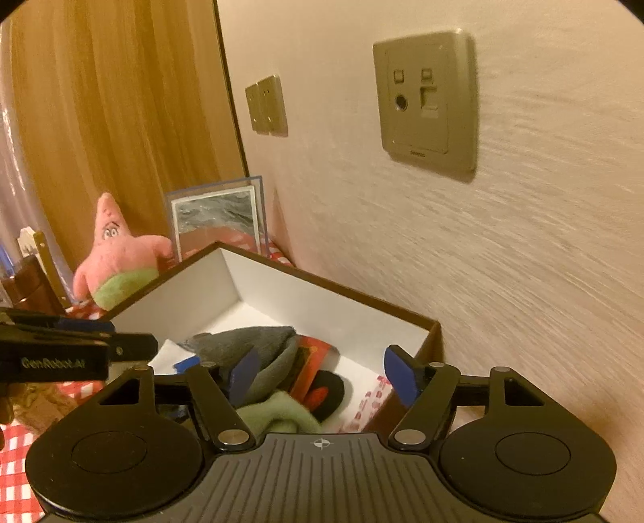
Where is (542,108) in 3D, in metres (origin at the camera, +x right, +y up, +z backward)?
(0.102, 0.078, -0.094)

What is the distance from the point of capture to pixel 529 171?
4.63 inches

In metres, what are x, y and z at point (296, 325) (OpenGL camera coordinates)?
(-0.034, -0.065, -0.405)

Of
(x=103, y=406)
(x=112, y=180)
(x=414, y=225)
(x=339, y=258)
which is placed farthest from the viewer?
(x=112, y=180)

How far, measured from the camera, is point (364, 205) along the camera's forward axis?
0.920 ft

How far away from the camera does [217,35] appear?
0.471 meters

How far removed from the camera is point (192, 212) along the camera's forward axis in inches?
21.06

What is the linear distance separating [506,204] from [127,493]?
0.623 ft

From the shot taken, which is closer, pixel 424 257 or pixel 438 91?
pixel 438 91

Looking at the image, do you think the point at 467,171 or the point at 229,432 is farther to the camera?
the point at 467,171

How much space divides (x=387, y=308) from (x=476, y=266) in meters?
0.103

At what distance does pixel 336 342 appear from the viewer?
0.359 meters

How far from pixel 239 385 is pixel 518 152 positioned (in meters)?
0.170

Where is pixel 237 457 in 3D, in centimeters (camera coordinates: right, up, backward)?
(-1.8, -3.8, -5.4)

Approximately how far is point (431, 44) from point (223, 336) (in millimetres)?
337

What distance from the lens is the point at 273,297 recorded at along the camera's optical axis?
40.5cm

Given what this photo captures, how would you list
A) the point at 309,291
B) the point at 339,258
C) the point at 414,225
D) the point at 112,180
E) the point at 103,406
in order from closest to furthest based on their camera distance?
1. the point at 103,406
2. the point at 414,225
3. the point at 309,291
4. the point at 339,258
5. the point at 112,180

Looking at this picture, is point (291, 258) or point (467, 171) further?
point (291, 258)

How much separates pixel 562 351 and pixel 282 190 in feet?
1.503

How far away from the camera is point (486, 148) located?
5.36 inches

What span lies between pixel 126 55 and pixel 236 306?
1.922ft

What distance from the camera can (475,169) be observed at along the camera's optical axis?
0.491 feet

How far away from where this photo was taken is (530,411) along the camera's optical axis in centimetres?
6.2
